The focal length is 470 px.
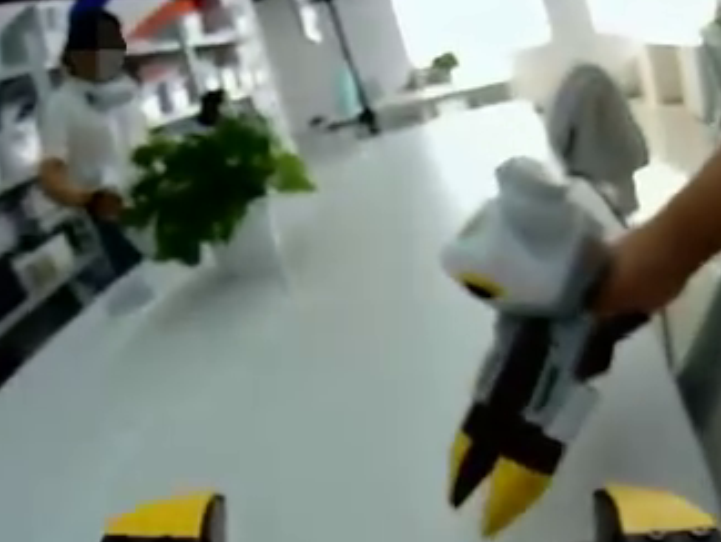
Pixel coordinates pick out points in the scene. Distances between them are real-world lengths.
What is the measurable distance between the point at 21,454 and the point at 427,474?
0.611m

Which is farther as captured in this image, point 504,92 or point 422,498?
point 504,92

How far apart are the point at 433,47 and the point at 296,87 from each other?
157.0 centimetres

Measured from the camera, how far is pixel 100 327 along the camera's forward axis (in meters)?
0.914

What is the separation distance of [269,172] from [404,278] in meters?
0.316

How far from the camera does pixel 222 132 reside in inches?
31.46

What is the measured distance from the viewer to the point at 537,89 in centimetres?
446.9

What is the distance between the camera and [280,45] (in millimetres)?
4826

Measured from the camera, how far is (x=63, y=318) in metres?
2.368

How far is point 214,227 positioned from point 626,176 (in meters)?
0.908

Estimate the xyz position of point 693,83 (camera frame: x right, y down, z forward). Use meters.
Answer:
(2.999, -1.750, 3.285)

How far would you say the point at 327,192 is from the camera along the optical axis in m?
1.307

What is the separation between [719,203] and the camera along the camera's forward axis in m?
0.223

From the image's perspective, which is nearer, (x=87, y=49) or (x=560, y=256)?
(x=560, y=256)

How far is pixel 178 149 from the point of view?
2.578 ft

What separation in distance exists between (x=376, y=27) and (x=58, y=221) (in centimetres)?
381.6

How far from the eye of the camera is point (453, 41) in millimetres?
4531

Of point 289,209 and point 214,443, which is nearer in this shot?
point 214,443

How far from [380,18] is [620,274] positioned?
5.224 m

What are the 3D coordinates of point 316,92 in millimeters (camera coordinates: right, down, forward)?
(-510, -1963, 4939)

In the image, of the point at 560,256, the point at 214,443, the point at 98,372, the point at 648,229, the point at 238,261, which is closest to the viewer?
the point at 560,256

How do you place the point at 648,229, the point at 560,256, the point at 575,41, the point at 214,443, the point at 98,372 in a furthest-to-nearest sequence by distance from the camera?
1. the point at 575,41
2. the point at 98,372
3. the point at 214,443
4. the point at 648,229
5. the point at 560,256

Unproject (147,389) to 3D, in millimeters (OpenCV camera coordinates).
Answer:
(-299, 163, 598)
